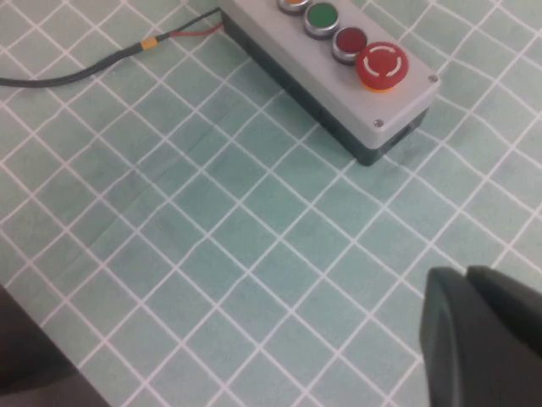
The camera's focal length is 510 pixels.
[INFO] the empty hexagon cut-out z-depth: not in view
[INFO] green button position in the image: (322, 15)
